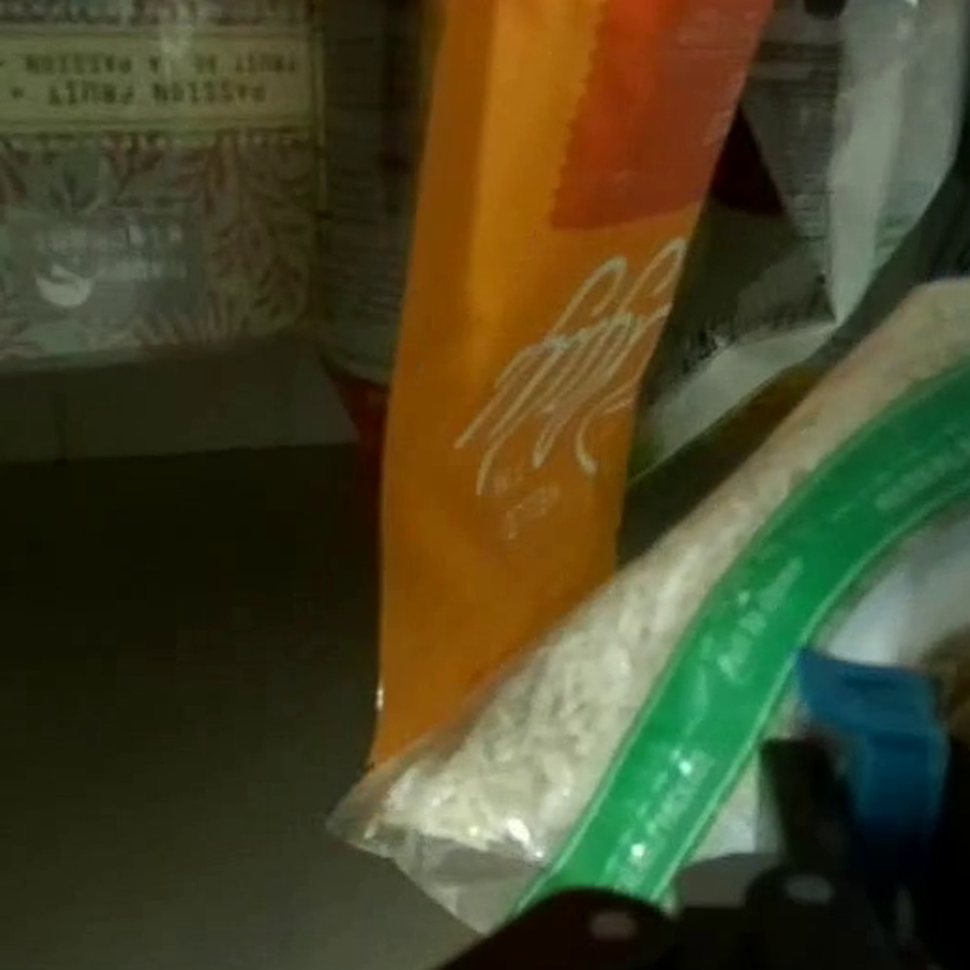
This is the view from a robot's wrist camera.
1. Which is farther away in this picture, the blue clip or the orange packet?
1: the orange packet
2: the blue clip
1
